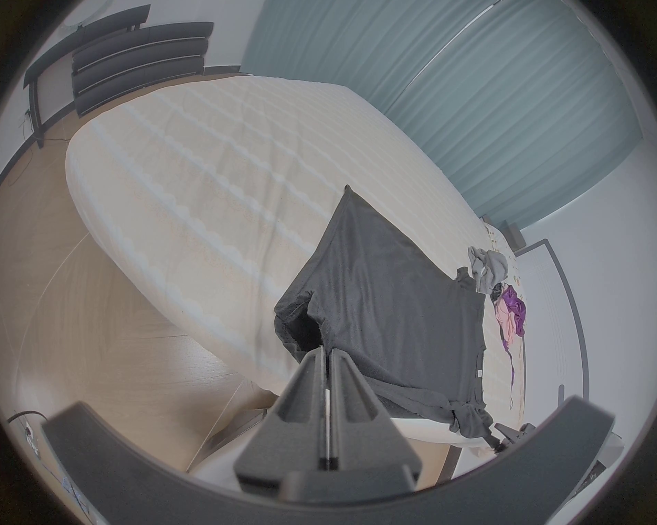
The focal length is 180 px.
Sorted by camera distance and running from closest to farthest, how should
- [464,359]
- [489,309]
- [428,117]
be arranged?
1. [464,359]
2. [489,309]
3. [428,117]

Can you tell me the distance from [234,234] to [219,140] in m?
0.201

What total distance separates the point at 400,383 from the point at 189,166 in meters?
0.456

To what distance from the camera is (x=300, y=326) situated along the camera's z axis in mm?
192

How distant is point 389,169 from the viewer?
0.516 m

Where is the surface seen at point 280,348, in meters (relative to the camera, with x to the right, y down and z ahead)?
(-0.054, 0.097, 0.185)

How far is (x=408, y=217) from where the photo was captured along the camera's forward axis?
1.440 ft

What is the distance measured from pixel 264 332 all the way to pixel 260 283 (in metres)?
0.056

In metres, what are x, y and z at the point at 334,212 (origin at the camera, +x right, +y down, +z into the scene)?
(0.010, -0.087, 0.306)

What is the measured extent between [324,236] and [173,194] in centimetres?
22.5

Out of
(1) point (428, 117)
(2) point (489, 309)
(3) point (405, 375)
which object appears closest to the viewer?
(3) point (405, 375)

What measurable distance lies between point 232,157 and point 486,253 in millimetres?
897

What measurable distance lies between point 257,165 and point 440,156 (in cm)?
161.6

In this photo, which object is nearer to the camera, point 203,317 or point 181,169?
point 203,317

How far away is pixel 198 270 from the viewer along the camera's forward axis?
0.559ft

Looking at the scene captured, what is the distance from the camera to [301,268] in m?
0.236

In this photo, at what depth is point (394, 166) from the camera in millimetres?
549

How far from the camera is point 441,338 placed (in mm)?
324

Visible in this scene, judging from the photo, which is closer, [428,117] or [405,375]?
[405,375]

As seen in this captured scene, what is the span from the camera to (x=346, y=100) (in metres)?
0.700

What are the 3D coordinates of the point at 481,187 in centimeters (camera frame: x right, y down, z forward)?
(137.6, -67.4, 121.4)

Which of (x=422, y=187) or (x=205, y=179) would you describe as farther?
(x=422, y=187)

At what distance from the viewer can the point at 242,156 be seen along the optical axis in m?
0.255
